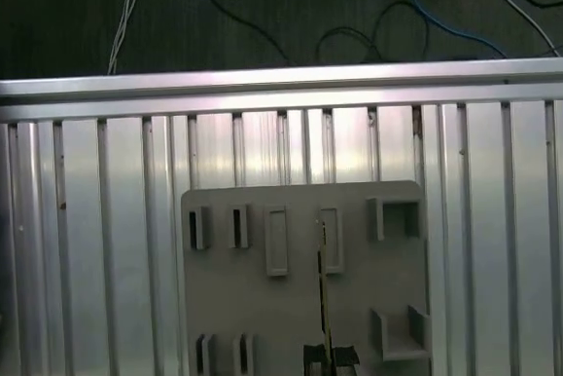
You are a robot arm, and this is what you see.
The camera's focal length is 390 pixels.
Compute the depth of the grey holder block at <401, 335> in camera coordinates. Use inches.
13.0 in.
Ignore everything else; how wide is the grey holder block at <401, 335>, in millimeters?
49 mm.
